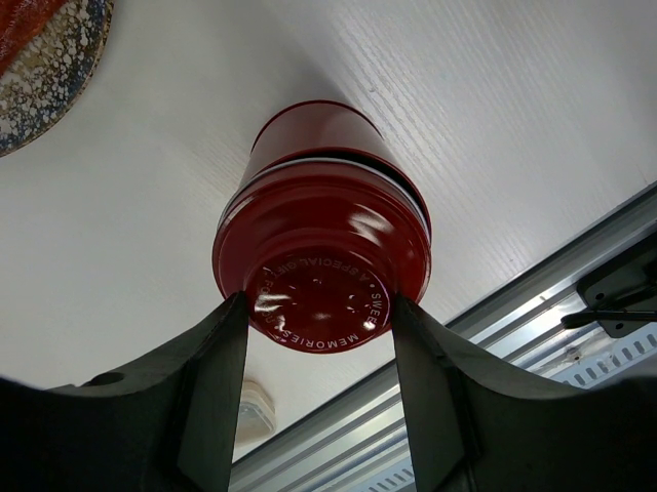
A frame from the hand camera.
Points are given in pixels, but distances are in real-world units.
A straight line from the point at column 316, row 210 to the point at column 127, row 284 would be 206 mm long.
Looking at the point at column 341, row 384 and the point at column 552, row 229, the camera sits closer to the point at column 552, row 229.
distance from the point at column 341, row 384 to the point at column 116, row 227 is roughly 213 mm
